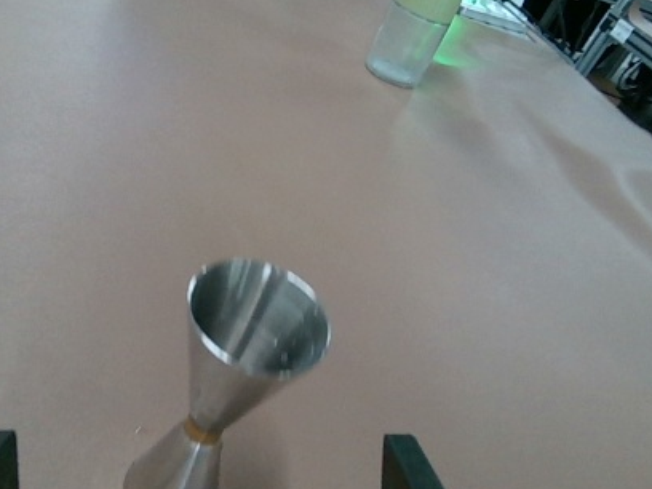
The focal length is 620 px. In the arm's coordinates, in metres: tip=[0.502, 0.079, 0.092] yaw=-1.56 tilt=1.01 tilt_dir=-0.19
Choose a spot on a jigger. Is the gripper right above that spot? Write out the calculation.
Jigger: pixel (227, 392)
Spot straight below the gripper: below the image
Offset right in the image ≈ 0.010 m
Offset up in the image ≈ 0.026 m
Image right, in the arm's axes = (cos(yaw), sin(yaw)) = (cos(-1.56), sin(-1.56)) = (0.011, -1.000)
Image up, in the arm's axes = (-sin(yaw), cos(yaw)) = (1.000, 0.011)
Move = offset right × image right + offset up × image up = 0.010 × (0.011, -1.000) + 0.026 × (1.000, 0.011) = (0.026, -0.010) m
Goal = tip + move = (0.502, 0.079) + (0.026, -0.010) = (0.528, 0.069) m
Distance to move = √(0.026² + (-0.010)²) = 0.028 m
Lined up (within 0.02 m)? 0.028 ≥ 0.02, so no
